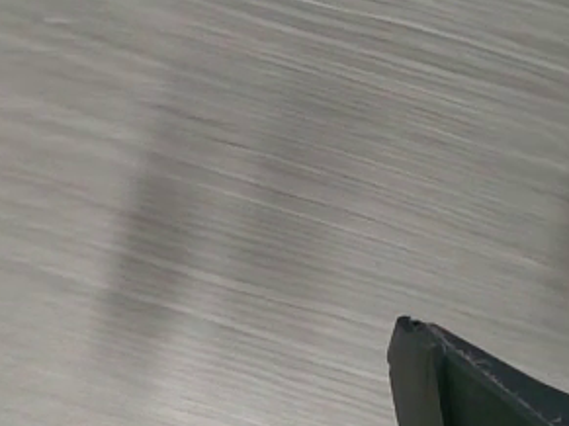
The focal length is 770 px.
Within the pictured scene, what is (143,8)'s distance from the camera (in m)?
0.271

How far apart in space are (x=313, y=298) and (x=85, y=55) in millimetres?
119

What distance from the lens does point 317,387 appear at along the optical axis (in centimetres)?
27.8

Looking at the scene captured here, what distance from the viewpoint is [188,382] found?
27.4 centimetres

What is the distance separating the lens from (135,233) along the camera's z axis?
0.893 feet

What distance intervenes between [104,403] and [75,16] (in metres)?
0.140

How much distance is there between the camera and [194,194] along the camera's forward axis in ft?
0.896

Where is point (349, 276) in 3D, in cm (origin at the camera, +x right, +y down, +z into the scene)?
(2.2, 2.3, 27.7)

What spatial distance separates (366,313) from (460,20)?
10.8 centimetres

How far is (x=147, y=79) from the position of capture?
0.271 metres

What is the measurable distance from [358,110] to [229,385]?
109mm

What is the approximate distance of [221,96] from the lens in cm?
27.3

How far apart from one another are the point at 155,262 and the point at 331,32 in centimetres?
10.3

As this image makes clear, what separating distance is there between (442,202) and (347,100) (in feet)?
0.162

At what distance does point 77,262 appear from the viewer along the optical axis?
0.889ft

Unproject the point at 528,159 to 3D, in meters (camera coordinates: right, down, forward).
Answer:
(0.084, -0.019, 0.281)

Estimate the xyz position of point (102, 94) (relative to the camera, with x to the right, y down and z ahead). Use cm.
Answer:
(-6.5, -4.2, 27.0)

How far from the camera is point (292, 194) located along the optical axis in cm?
27.5
